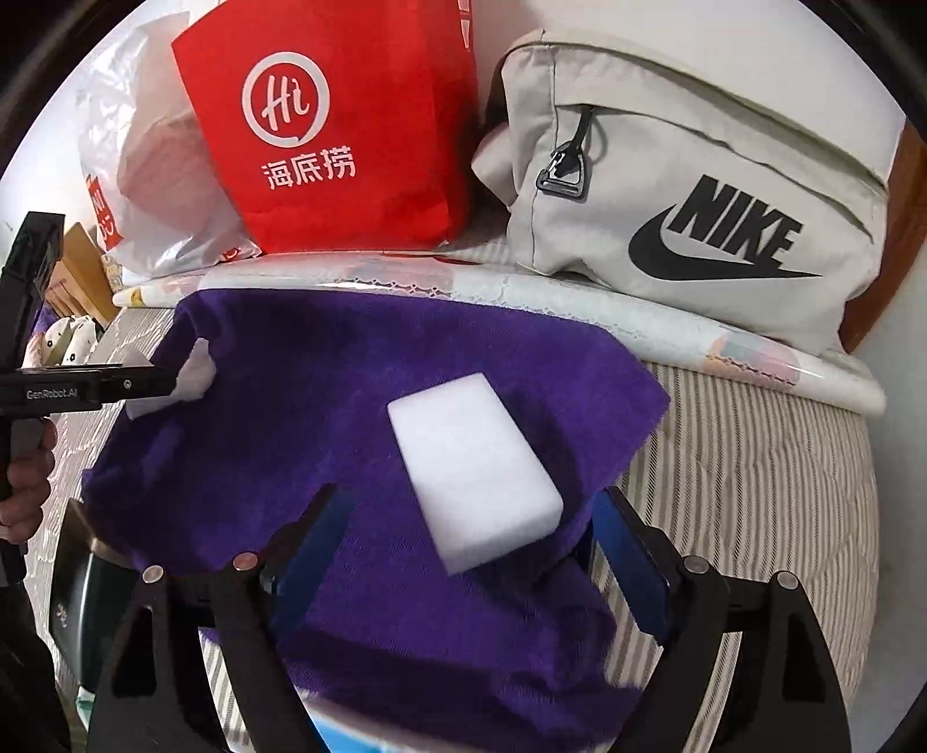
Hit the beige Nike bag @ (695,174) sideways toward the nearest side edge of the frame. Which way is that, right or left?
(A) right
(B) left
A
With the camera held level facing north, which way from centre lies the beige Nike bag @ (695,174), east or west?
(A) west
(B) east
B
